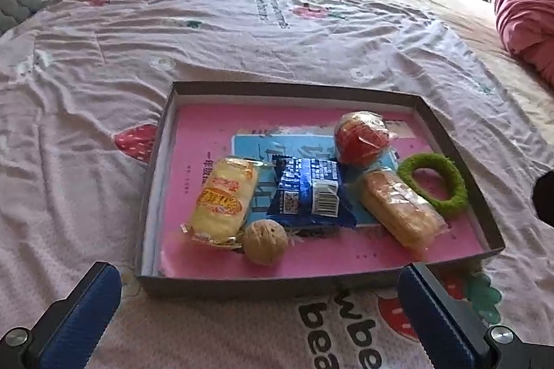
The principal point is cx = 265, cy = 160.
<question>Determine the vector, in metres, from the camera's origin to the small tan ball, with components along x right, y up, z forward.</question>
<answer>(0.003, -0.054, 0.237)</answer>
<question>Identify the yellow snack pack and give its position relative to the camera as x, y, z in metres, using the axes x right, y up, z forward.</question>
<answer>(-0.030, -0.027, 0.254)</answer>
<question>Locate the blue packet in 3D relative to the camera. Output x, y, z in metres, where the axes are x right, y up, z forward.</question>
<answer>(0.040, -0.022, 0.268)</answer>
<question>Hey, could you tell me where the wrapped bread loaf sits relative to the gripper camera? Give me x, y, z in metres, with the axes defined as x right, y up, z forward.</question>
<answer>(0.118, -0.038, 0.259)</answer>
